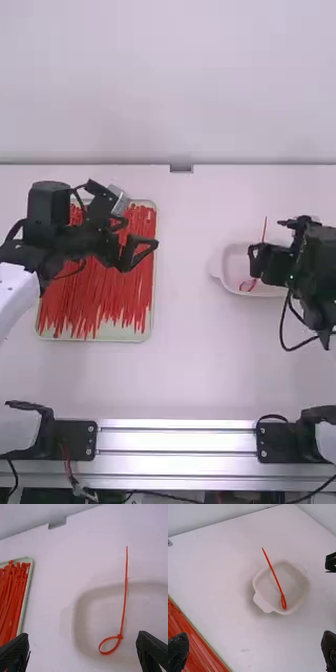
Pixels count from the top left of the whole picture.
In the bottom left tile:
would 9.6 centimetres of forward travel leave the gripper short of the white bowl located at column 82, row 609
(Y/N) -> Y
